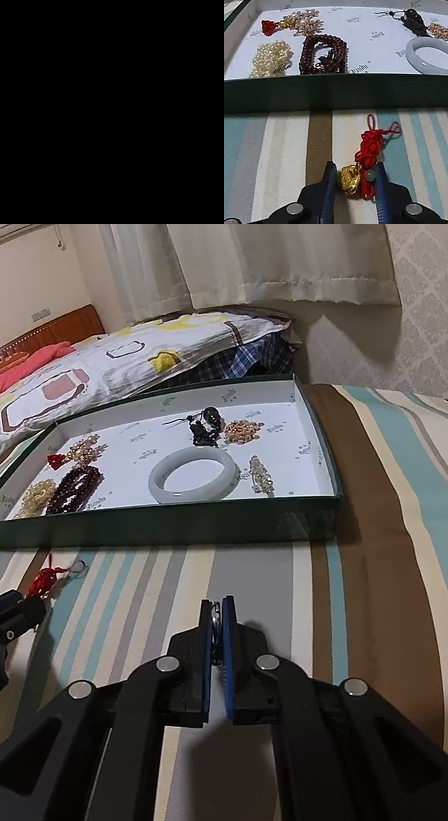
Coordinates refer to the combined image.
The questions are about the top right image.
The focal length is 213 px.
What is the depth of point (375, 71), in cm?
19.6
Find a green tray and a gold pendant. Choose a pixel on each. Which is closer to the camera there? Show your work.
Green tray: at (362, 97), depth ≈ 15.4 cm
Gold pendant: at (350, 180), depth ≈ 12.1 cm
Comparison: 12.1 < 15.4
Answer: gold pendant
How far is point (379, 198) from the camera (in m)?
0.10
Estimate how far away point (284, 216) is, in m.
0.07
